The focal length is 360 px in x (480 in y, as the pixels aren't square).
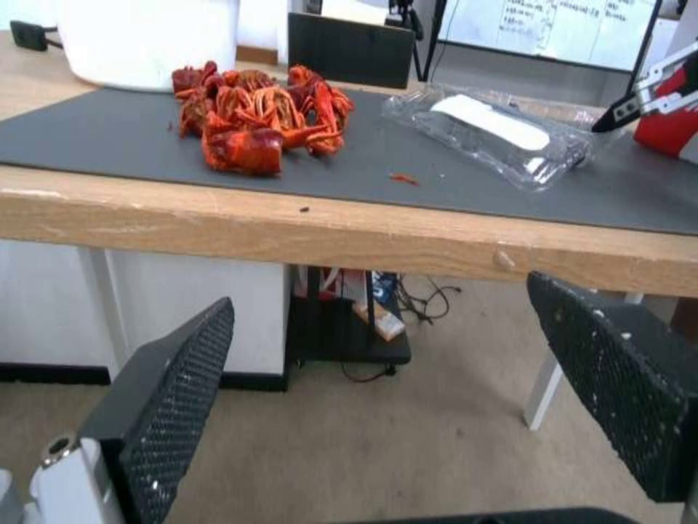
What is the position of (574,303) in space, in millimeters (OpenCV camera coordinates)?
(60, 8, 94)

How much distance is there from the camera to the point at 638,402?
7.4 cm

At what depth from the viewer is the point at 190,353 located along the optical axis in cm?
9.0

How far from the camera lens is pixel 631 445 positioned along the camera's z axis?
0.078m

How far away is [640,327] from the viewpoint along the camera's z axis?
8.1 centimetres

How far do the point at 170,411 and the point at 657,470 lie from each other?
10.4 centimetres

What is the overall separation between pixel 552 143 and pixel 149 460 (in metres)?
0.365

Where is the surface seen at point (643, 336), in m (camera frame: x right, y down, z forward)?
(0.067, 0.012, 0.079)

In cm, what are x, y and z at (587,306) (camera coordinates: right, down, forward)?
(6.1, 0.8, 9.0)

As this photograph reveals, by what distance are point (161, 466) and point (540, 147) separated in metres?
0.341

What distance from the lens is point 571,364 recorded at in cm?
9.7

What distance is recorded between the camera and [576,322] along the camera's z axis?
0.093 meters

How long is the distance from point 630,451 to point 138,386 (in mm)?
110

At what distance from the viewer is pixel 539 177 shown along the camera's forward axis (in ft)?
1.006

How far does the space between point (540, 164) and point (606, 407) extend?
0.885 ft

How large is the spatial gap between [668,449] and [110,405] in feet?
0.369

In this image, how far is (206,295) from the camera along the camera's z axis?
1003mm

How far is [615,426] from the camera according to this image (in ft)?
0.268
